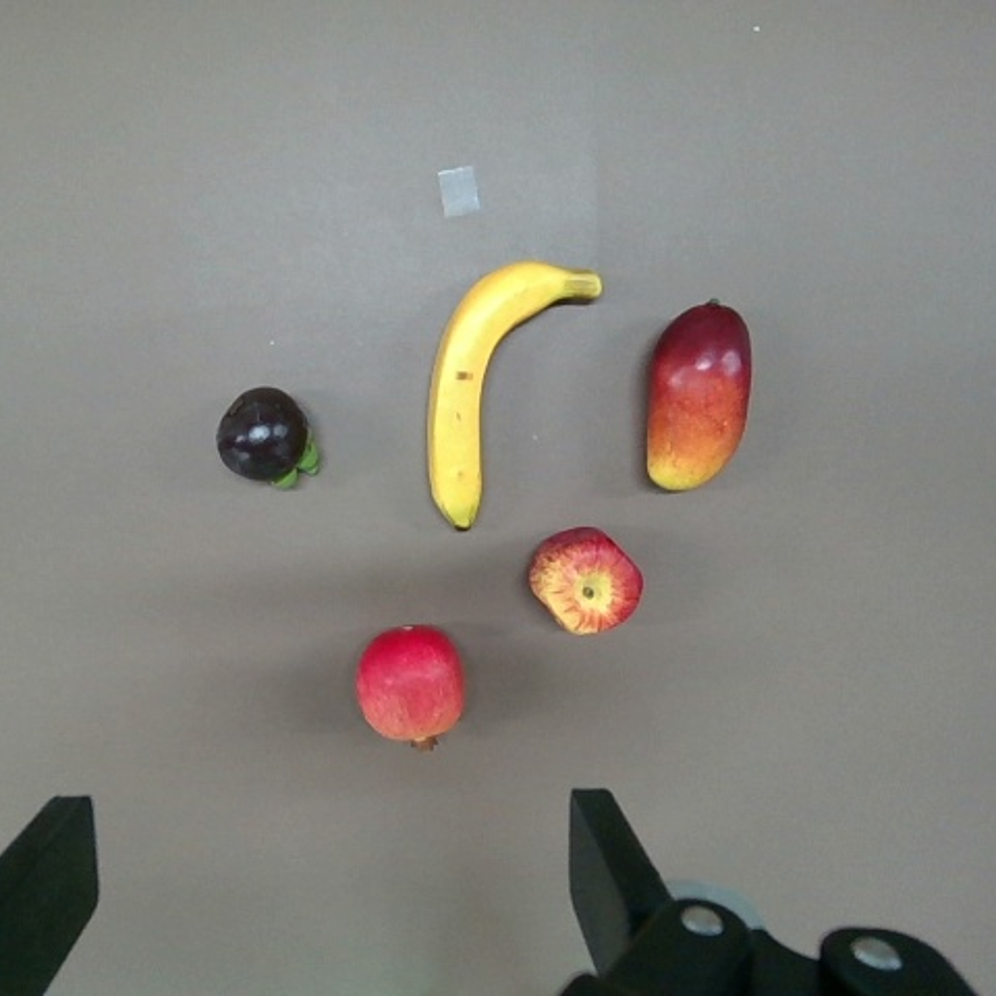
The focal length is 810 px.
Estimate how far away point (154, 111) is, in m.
0.538
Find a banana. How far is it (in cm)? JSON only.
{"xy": [521, 289], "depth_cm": 51.8}
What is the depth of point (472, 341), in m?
0.519
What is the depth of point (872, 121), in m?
0.522
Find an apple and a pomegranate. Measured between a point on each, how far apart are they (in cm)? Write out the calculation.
Apple: pixel (586, 579), depth ≈ 51.8 cm
Pomegranate: pixel (411, 675), depth ≈ 53.0 cm
Offset in the image plane ≈ 12.9 cm
Depth offset = 53.0 - 51.8 = 1.2 cm
Straight-line distance = √(offset in the image plane² + depth offset²) = √(12.9² + 1.2²) = 13.0 cm
